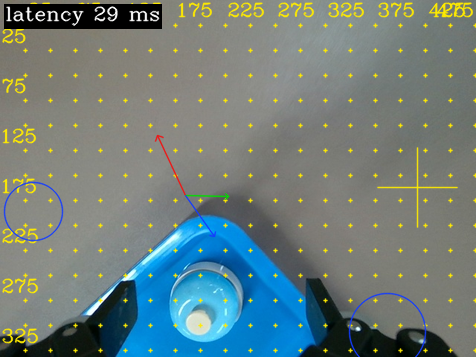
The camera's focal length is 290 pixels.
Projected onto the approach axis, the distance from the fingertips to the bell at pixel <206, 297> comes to 6.2 cm.
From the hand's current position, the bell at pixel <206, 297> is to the left.
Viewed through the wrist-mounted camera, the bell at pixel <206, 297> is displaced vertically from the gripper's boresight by 4.3 cm down.
